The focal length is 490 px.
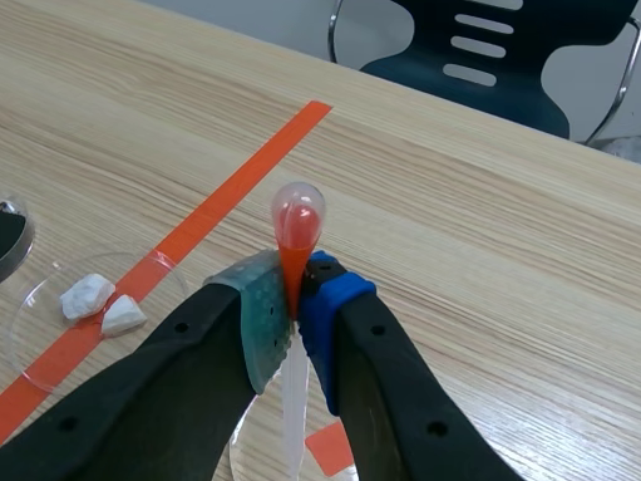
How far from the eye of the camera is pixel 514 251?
307 millimetres

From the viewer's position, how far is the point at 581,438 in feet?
0.753

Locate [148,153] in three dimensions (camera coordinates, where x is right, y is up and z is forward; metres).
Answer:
(-0.123, 0.062, 0.358)

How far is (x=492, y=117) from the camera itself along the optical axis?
402mm

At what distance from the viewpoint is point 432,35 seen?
3.149ft

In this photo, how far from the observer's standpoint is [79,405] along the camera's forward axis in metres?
0.063

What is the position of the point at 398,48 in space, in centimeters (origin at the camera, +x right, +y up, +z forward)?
(16.6, 40.9, 105.5)

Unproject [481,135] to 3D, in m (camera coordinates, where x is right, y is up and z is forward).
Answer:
(0.127, 0.083, 0.386)

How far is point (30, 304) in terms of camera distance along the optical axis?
0.271 meters

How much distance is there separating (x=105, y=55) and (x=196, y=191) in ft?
0.652

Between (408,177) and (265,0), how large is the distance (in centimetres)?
81.4

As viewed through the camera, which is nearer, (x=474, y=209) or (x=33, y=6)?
(x=474, y=209)

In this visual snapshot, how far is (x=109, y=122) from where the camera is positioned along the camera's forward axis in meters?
0.382

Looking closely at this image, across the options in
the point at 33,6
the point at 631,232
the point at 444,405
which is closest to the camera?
the point at 444,405

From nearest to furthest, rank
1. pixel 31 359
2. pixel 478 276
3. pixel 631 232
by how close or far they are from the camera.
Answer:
pixel 31 359 < pixel 478 276 < pixel 631 232

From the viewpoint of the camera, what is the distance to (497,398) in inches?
9.52

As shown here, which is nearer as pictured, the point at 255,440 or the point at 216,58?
the point at 255,440

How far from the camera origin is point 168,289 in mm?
280

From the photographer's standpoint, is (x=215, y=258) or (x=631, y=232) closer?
(x=215, y=258)

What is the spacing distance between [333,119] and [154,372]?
0.345 metres

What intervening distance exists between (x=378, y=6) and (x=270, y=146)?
75.4cm

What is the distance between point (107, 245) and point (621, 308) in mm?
310

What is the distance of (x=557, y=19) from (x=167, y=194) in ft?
2.535
